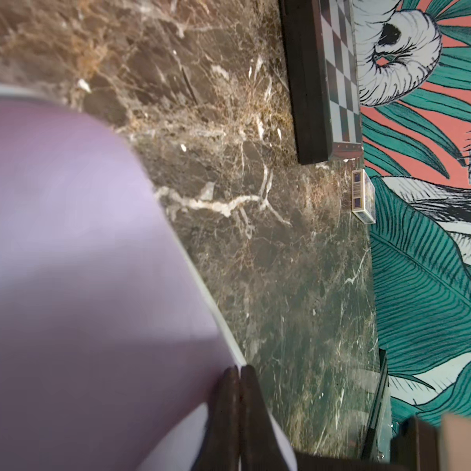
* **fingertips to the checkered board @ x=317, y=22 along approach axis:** 201 millimeters
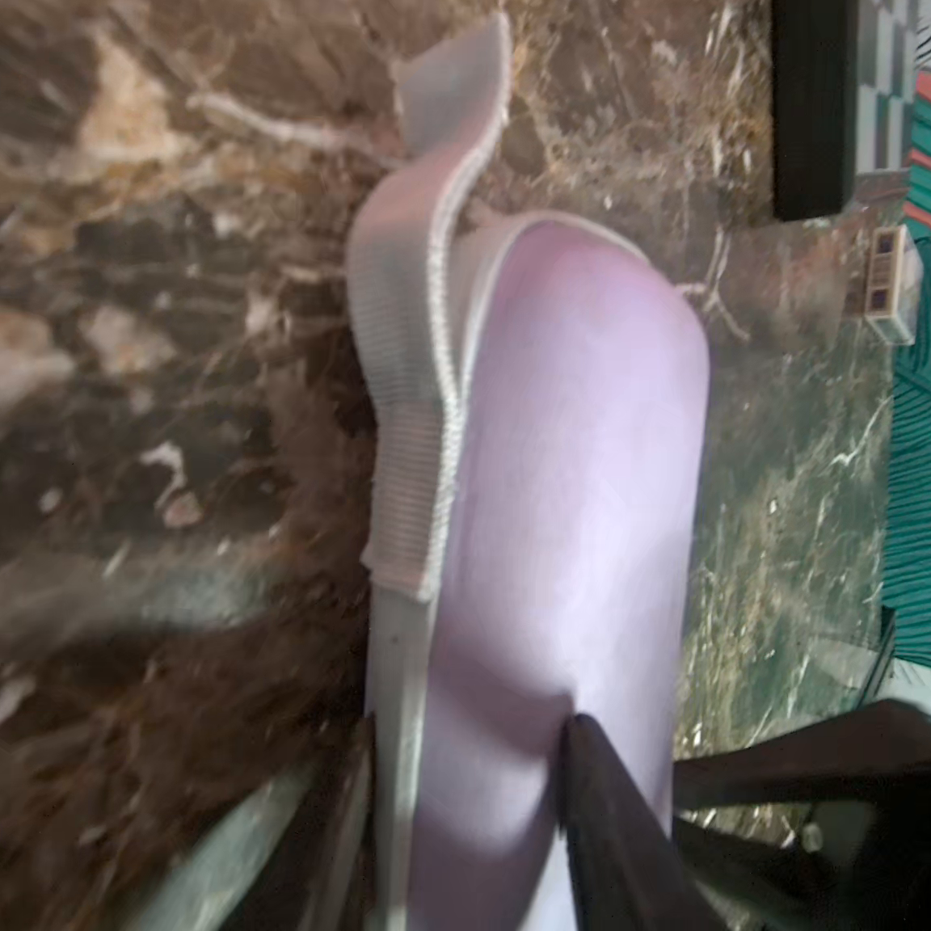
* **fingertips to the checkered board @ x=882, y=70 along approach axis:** 240 millimeters
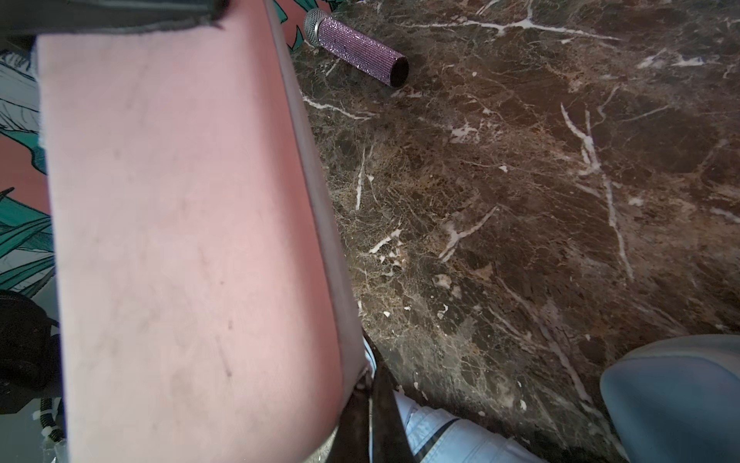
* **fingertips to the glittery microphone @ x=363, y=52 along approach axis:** 360 millimeters
